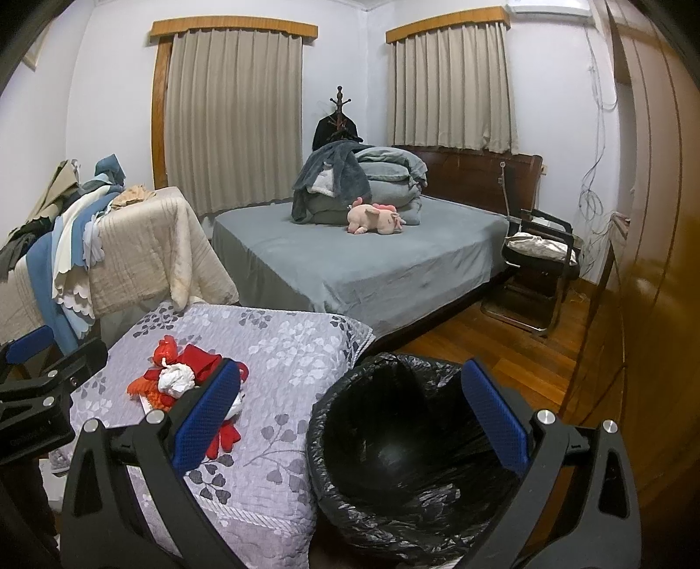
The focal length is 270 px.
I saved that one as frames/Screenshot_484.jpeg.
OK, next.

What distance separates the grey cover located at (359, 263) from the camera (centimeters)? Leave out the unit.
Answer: 100.8
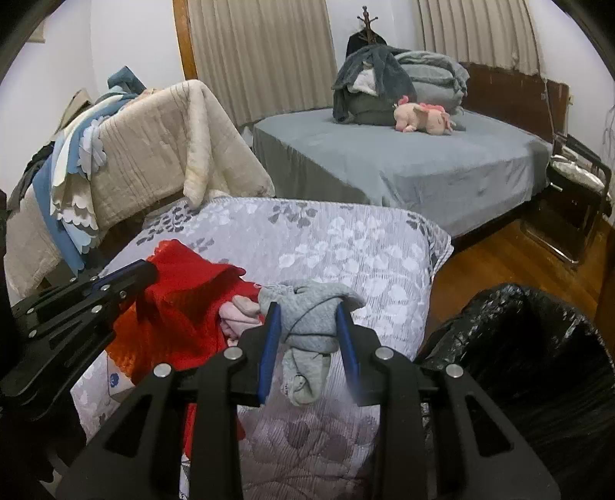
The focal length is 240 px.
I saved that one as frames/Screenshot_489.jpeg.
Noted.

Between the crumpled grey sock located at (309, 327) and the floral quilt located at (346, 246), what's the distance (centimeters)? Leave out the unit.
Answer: 20.4
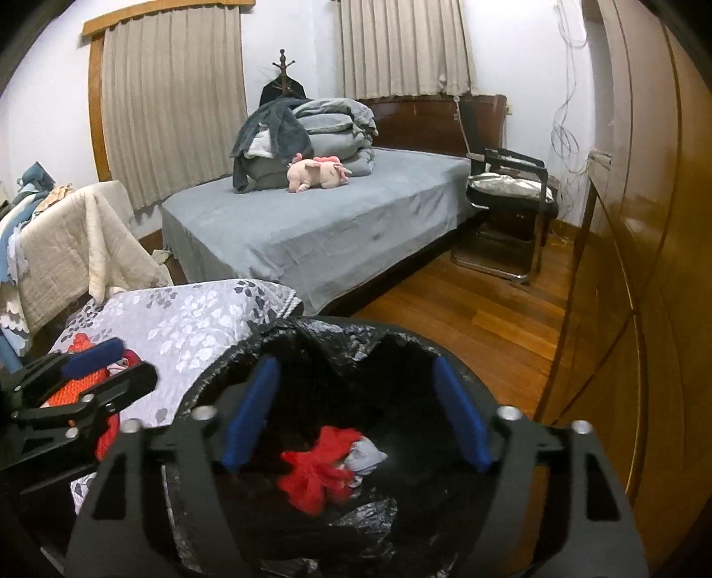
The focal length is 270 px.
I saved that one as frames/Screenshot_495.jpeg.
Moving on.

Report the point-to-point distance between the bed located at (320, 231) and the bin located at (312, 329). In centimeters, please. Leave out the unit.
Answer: 59.4
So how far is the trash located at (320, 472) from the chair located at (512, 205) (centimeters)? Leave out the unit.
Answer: 128.7
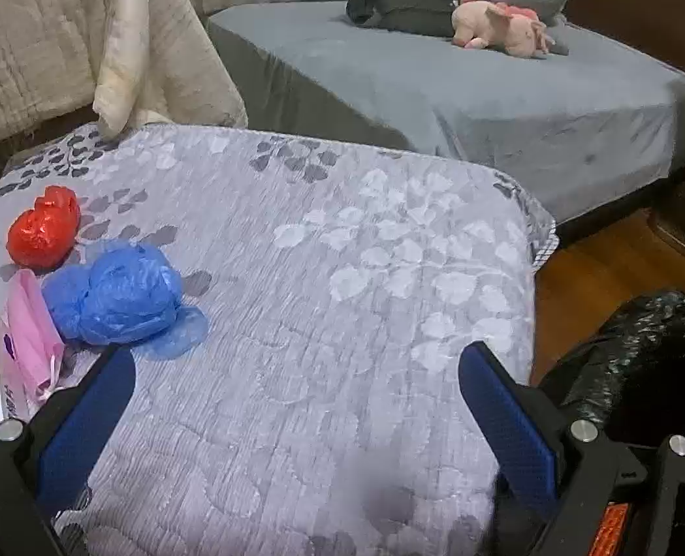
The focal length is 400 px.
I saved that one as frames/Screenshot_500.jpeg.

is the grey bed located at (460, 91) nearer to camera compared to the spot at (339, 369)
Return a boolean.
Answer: false
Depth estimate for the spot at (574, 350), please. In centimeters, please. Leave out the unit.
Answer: 19.7
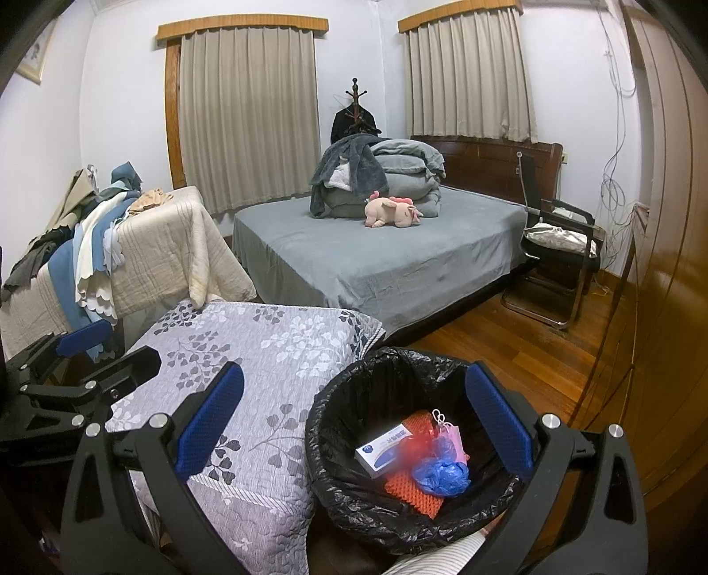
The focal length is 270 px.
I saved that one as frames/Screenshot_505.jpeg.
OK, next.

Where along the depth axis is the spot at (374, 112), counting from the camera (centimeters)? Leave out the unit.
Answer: 277.8
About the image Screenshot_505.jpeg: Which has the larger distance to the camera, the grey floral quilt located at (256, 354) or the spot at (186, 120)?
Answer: spot at (186, 120)
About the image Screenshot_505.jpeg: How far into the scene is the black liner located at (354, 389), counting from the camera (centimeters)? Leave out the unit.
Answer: 43.4
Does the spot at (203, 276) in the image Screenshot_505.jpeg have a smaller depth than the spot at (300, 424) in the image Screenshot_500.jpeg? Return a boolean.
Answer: false
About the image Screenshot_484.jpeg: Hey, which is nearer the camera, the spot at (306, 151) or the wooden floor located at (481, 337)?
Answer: wooden floor located at (481, 337)
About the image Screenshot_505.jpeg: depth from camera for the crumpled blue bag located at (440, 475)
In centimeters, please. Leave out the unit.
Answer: 33.2
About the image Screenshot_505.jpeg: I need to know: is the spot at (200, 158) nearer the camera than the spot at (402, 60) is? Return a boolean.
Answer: true
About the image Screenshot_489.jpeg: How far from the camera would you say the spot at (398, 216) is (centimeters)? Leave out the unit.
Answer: 33.2
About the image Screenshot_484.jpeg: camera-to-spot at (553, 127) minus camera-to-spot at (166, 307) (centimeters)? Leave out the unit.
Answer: 78.5
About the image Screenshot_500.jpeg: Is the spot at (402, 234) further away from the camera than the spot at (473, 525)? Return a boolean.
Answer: true
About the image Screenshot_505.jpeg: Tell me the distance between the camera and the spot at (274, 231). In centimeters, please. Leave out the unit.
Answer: 145.4
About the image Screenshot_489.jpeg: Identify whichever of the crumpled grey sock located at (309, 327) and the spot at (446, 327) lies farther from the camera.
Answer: spot at (446, 327)
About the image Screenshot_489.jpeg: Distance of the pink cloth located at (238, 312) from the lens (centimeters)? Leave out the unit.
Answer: 19.2
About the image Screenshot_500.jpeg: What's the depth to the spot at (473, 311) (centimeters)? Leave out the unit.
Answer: 22.3
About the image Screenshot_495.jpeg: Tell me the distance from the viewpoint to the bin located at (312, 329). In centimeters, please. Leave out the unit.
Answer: 32.4
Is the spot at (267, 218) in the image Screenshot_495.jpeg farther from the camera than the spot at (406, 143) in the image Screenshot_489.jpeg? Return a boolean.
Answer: true
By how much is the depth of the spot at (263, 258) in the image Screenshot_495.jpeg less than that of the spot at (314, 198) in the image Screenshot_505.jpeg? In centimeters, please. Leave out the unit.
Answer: 90.2
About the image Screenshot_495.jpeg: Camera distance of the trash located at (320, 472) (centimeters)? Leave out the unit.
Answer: 28.3
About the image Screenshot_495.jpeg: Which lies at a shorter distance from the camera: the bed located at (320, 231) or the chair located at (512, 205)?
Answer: bed
